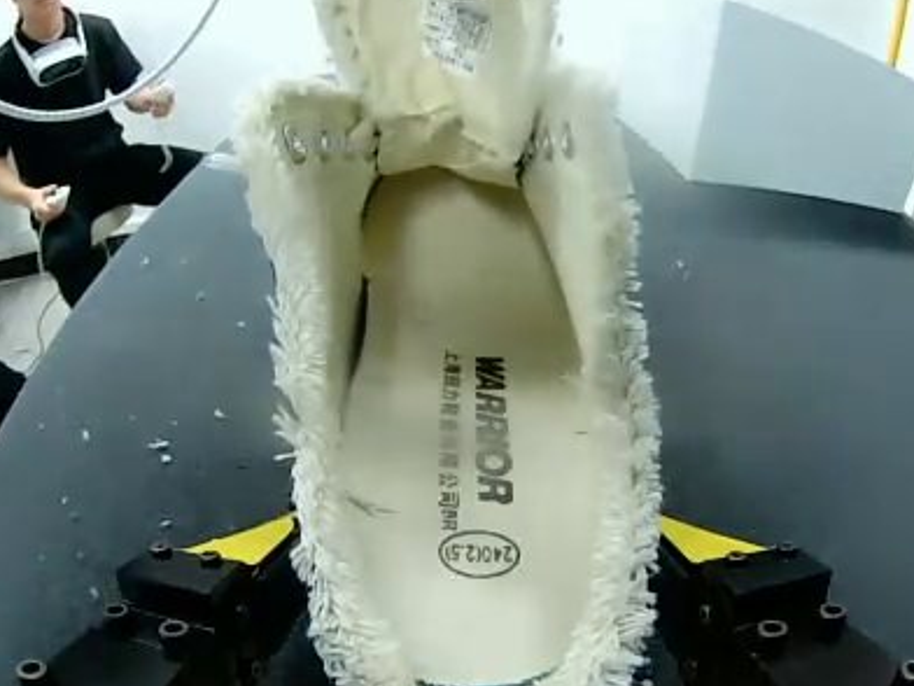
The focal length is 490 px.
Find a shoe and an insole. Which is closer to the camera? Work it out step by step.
Shoe: at (441, 204), depth ≈ 14.6 cm
Insole: at (467, 449), depth ≈ 11.4 cm
Compare the depths: 11.4 < 14.6
Closer: insole
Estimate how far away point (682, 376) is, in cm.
17.6
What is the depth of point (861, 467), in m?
0.142
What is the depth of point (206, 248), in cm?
23.3
